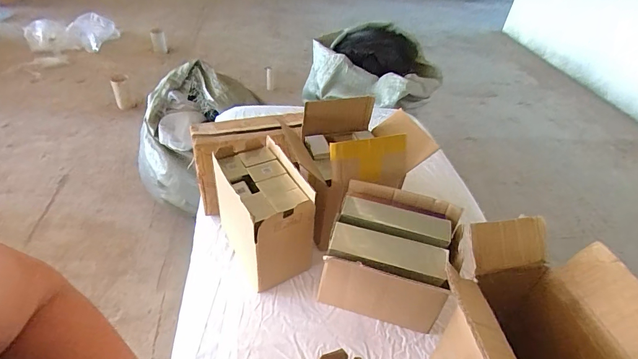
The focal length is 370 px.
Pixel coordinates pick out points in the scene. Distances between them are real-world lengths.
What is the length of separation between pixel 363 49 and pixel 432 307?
1.469 meters

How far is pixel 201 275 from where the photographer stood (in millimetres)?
829

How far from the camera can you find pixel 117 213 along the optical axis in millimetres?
1770

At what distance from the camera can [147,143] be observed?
1488 millimetres

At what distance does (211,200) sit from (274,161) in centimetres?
20.5

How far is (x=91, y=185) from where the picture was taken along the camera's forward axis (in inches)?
75.02

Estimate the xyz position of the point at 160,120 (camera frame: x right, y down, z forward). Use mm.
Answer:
(-607, -226, 1410)

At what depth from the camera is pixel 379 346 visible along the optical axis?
2.341ft

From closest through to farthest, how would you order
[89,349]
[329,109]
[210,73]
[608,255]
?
[89,349]
[608,255]
[329,109]
[210,73]

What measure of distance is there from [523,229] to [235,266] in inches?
22.89

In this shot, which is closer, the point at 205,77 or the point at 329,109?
the point at 329,109

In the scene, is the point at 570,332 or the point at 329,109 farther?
the point at 329,109

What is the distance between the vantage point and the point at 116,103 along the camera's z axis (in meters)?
2.464

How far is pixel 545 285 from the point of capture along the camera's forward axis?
537 mm

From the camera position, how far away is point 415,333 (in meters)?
0.736

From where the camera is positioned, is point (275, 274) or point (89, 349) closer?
point (89, 349)

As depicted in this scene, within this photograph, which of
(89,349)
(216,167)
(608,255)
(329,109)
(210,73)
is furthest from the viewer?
(210,73)

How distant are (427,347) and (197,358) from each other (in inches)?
17.05

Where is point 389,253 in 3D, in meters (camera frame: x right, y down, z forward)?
(0.116, 0.122, 0.607)

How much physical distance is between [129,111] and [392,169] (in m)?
2.105

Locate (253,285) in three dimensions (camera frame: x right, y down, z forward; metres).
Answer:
(-0.138, 0.224, 0.782)

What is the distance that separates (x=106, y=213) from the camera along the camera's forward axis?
1.786m

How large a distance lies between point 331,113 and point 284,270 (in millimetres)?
389
